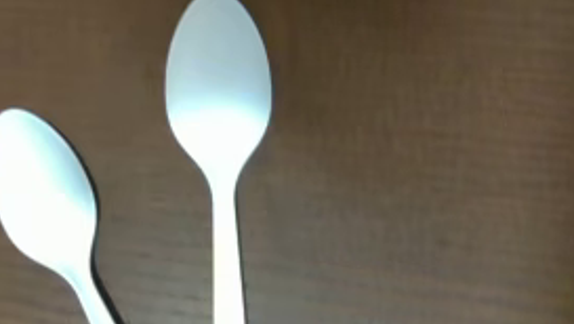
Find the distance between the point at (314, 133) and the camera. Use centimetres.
The point at (314, 133) sits about 24.9 centimetres away.
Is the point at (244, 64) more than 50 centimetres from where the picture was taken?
no
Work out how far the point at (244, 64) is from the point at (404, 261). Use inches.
~3.5 inches
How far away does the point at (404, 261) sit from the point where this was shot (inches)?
9.8 inches from the camera.
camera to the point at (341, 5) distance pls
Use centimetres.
Its depth is about 24.9 centimetres.
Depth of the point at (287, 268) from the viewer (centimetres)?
Close to 24.9 centimetres.
